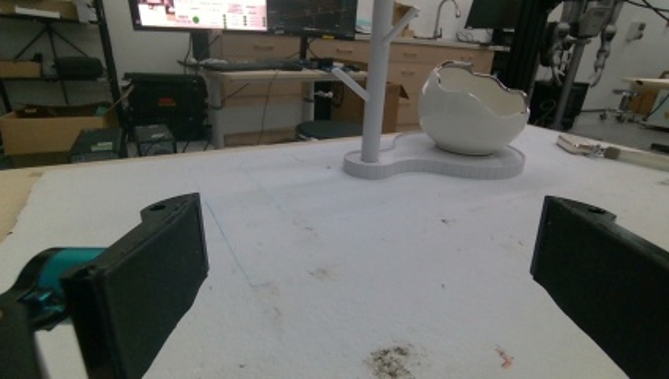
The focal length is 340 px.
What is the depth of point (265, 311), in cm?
18.5
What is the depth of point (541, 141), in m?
0.584
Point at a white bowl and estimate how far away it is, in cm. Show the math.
Location: (472, 112)
Opposite edges: (424, 89), (514, 137)
Apparent size = √((514 − 424)² + (137 − 89)²) = 102 px
Physical size ≈ 12.2 cm
Distance from the camera = focal length × physical size / apparent size = 340 × 12.2 / 102 = 40.7 cm
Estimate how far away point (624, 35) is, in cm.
390.8
